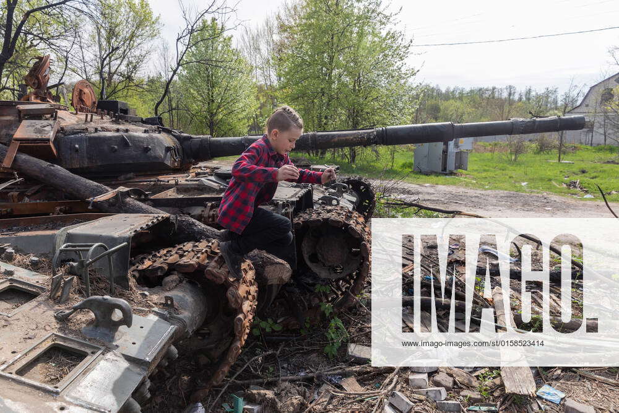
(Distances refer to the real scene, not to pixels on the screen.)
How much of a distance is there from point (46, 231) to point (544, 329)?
448 cm

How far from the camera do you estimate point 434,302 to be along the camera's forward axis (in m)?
4.90

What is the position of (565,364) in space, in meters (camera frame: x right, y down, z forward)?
(2.16, 1.33, 3.79)

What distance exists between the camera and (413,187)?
1523cm

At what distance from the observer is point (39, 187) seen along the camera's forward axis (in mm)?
4762

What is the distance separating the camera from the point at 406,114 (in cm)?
2055

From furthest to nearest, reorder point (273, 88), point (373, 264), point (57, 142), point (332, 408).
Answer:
point (273, 88) → point (373, 264) → point (57, 142) → point (332, 408)

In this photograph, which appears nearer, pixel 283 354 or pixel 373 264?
pixel 283 354

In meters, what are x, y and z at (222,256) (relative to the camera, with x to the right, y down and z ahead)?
(-0.61, 0.35, 3.15)

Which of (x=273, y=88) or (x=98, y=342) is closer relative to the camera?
(x=98, y=342)

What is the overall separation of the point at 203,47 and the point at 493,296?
809 inches

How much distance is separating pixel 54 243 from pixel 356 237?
2.49 meters

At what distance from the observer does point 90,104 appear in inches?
290

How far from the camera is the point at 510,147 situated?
2278 cm

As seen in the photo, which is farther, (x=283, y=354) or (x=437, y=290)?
(x=437, y=290)

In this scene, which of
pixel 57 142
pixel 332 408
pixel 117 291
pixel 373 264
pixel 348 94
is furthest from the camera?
pixel 348 94

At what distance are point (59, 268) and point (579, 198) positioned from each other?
1379 cm

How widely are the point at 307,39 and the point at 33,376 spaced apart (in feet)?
67.1

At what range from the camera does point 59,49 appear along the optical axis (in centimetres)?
1358

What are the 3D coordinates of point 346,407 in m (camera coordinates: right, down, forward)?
(0.27, 1.48, 3.31)

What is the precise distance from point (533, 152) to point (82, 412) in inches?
1093

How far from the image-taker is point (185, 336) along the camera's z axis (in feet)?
8.71

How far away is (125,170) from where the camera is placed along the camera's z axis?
18.1 ft
